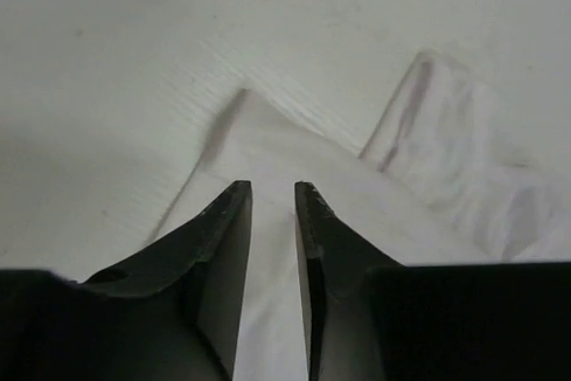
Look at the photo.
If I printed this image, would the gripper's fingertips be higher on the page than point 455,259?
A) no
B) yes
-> B) yes
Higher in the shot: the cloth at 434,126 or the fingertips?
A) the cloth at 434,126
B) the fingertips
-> A) the cloth at 434,126
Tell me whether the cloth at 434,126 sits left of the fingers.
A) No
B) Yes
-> A) No
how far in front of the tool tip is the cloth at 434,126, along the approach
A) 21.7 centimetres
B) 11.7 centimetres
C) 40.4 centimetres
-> B) 11.7 centimetres
